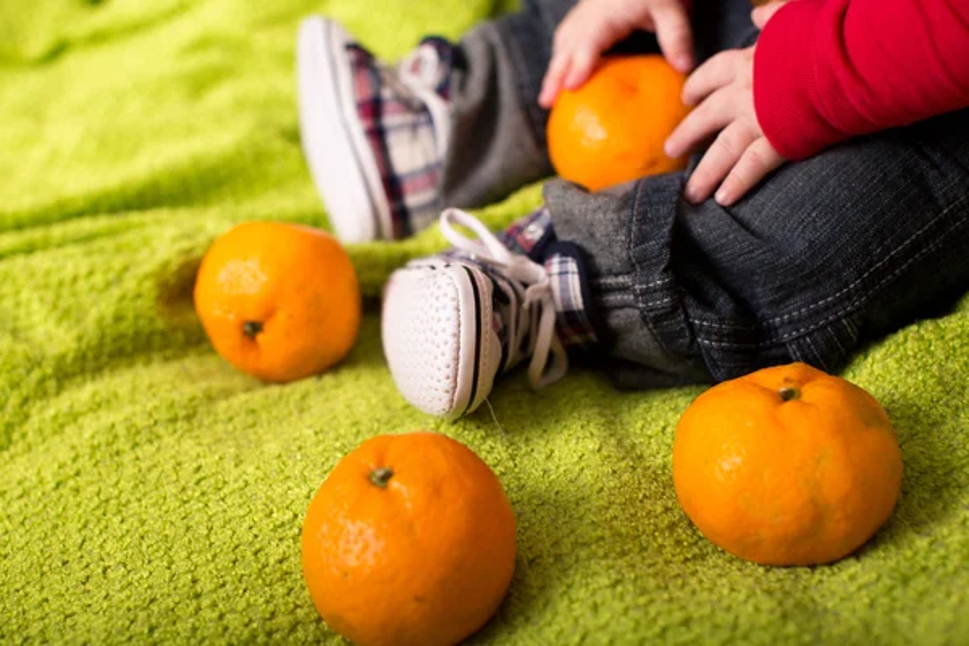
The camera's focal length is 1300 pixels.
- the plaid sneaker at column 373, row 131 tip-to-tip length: 10.2cm.
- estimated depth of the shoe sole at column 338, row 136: 59.1cm.
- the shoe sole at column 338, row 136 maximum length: 10.5cm.
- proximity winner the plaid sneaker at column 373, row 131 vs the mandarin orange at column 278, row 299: The mandarin orange.
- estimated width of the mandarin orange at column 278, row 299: 6.6cm.
